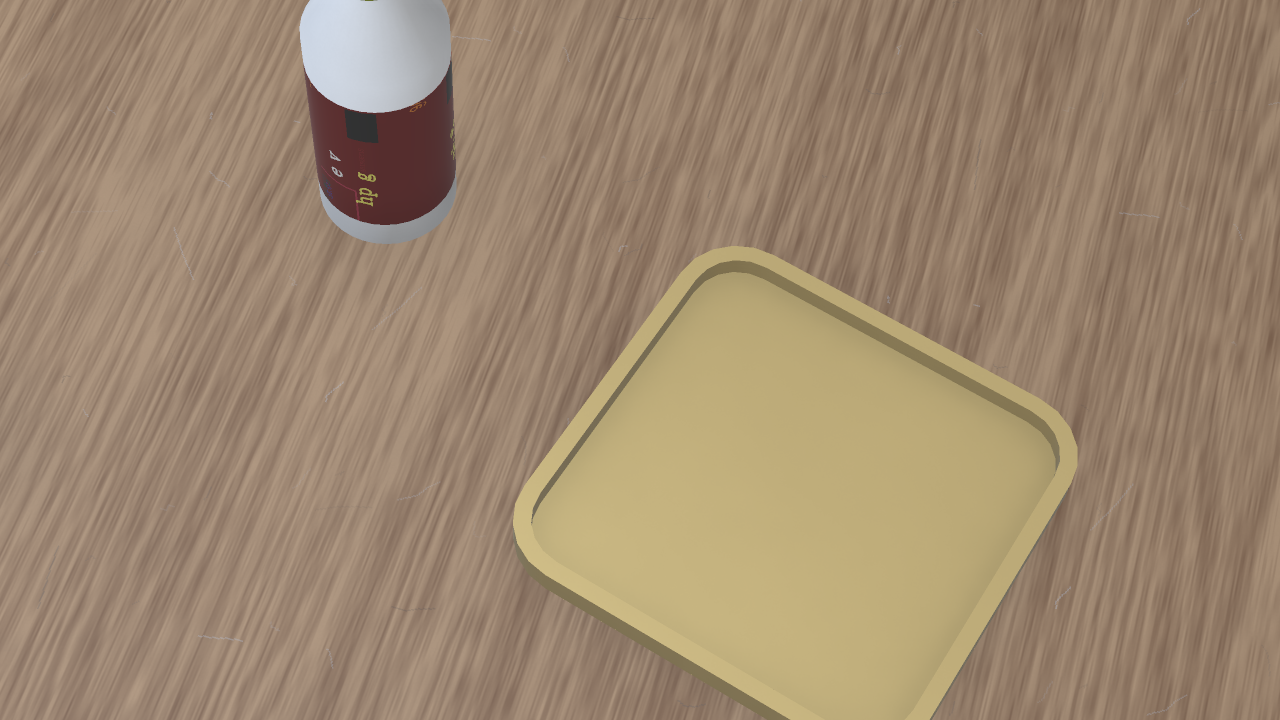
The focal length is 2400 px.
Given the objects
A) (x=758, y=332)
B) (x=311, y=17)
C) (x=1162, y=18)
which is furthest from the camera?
(x=1162, y=18)

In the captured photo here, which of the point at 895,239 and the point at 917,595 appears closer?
the point at 917,595

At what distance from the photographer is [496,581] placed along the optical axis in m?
0.95

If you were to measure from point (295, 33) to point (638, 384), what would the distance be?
238 millimetres

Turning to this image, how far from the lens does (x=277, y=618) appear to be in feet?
3.09

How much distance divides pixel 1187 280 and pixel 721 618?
0.26m

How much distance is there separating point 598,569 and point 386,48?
0.725 feet

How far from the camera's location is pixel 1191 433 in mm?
1000

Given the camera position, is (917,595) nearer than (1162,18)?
Yes

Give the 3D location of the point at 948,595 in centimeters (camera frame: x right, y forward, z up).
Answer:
(12.3, 95.5, -9.4)

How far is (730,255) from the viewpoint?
40.15 inches

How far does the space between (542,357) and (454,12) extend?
7.33 inches

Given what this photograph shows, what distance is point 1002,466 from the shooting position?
98.5 cm

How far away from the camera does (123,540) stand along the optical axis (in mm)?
955

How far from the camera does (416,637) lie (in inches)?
36.97

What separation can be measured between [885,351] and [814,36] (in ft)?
0.56

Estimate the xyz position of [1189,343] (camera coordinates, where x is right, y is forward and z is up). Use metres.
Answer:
(0.234, 1.022, 0.007)

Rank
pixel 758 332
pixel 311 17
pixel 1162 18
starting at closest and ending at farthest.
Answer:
pixel 311 17 → pixel 758 332 → pixel 1162 18

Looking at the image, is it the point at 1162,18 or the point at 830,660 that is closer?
the point at 830,660

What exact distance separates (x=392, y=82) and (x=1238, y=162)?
38.9 centimetres

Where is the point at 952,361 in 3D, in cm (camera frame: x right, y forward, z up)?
(13.0, 99.8, -0.1)

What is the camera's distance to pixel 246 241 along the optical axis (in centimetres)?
102.7

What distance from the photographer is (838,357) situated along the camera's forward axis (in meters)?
1.01
